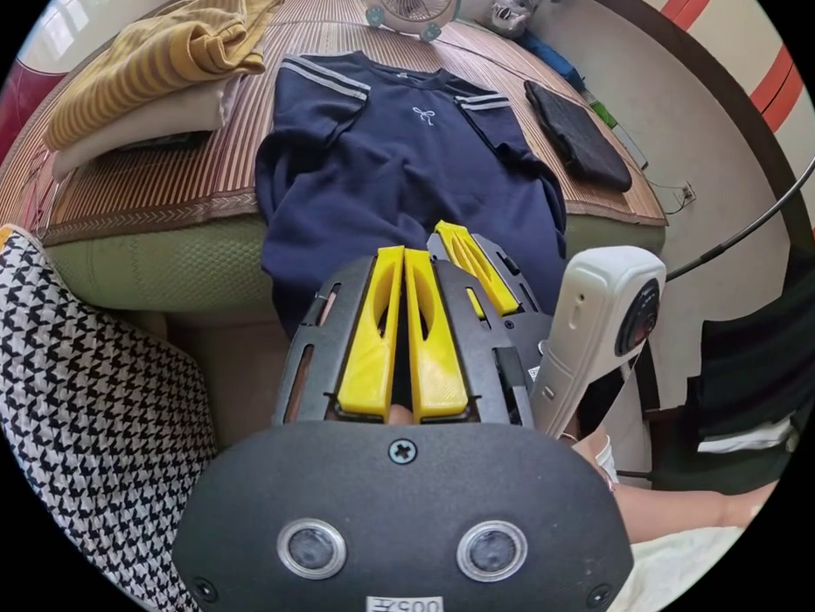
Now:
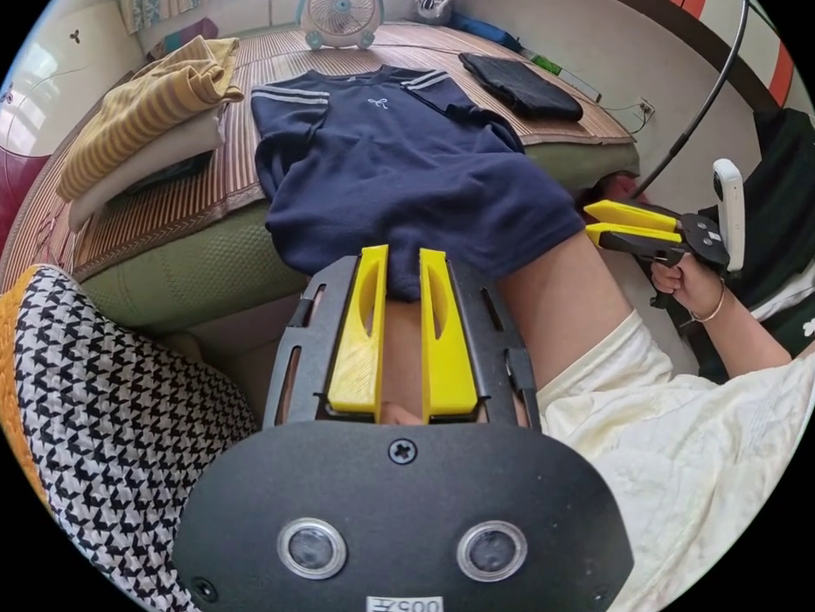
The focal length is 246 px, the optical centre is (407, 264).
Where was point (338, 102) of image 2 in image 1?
[379, 101]
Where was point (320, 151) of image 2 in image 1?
[339, 165]
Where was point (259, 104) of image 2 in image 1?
[285, 79]
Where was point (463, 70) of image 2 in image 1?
[524, 100]
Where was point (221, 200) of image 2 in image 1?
[207, 197]
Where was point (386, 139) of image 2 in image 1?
[421, 169]
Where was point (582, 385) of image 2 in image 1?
hidden
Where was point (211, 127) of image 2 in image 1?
[212, 103]
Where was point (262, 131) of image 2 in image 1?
[276, 119]
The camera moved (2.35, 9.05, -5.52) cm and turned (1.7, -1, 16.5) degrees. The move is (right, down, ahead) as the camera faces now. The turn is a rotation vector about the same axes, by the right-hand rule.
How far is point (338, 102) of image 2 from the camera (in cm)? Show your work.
Match in image 1: (379, 101)
Lens distortion: too large to triangulate
Estimated depth ~ 43.9 cm
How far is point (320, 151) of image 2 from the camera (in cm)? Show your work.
Match in image 1: (339, 165)
Lens distortion: too large to triangulate
Estimated depth ~ 35.5 cm
